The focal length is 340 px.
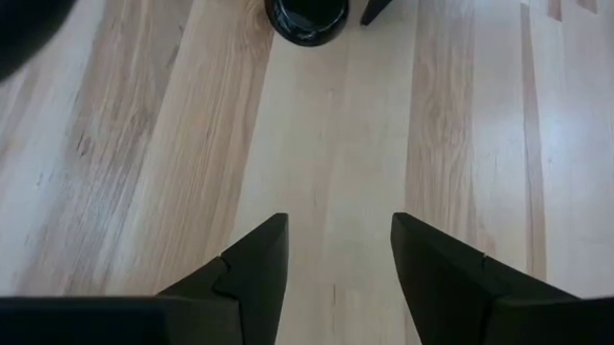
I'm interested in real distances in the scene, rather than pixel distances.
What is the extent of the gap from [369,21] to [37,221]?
18.8cm

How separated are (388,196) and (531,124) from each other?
0.426 ft

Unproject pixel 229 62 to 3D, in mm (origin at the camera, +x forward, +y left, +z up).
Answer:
(173, 39, 56)

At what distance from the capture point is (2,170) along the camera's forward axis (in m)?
0.134

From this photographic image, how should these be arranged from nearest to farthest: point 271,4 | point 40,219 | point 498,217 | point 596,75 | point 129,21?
point 40,219, point 129,21, point 271,4, point 498,217, point 596,75

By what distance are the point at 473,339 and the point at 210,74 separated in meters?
0.154

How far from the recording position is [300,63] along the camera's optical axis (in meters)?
0.186

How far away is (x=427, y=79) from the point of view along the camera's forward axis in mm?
212

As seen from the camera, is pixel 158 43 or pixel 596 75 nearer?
pixel 158 43

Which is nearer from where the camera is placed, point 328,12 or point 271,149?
point 271,149

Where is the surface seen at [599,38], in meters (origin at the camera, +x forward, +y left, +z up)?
(0.282, -0.248, 0.114)

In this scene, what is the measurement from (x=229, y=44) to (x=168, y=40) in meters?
0.029

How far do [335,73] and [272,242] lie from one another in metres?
0.133

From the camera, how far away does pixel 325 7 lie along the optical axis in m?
0.191

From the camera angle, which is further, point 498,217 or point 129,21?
point 498,217

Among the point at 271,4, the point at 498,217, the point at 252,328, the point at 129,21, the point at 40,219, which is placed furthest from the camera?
the point at 498,217

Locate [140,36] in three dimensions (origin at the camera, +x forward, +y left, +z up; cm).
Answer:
(16.2, 8.0, 6.5)

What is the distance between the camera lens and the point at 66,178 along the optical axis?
140 mm

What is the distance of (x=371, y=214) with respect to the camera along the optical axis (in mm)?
180

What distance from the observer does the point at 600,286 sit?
0.725ft

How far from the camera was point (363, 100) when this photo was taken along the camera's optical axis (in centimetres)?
19.3

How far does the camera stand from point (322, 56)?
0.191 m

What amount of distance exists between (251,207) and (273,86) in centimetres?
6.4
